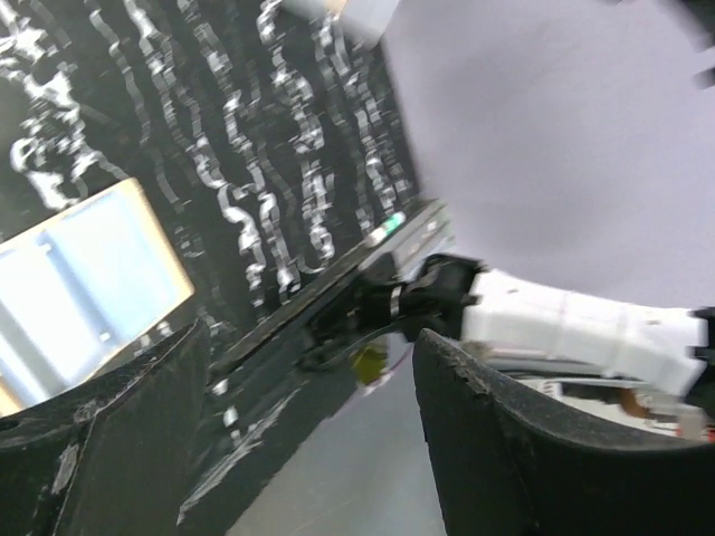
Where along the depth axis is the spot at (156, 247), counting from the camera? approx. 14.3 inches
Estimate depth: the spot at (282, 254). approx. 19.3 inches
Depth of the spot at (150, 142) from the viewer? approx. 14.5 inches
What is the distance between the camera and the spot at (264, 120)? approx. 18.8 inches
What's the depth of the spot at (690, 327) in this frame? approx. 17.1 inches
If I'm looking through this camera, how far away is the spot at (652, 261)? approx. 26.9 inches
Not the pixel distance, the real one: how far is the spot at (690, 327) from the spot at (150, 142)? approx. 18.7 inches
